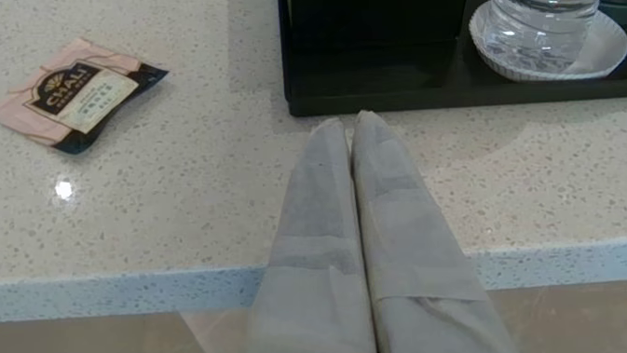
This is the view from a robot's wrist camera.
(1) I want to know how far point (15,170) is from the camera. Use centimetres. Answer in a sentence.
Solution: The estimated depth of point (15,170) from the camera is 35.6 cm.
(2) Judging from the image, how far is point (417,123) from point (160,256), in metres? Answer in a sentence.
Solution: From point (417,123) to point (160,256) it is 0.176 m.
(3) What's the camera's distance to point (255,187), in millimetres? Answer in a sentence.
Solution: The distance from the camera to point (255,187) is 345 mm.
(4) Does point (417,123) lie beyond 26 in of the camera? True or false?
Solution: false
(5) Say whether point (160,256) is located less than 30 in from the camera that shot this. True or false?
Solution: true
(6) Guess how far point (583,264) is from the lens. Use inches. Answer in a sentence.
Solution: From the lens, point (583,264) is about 13.0 in away.
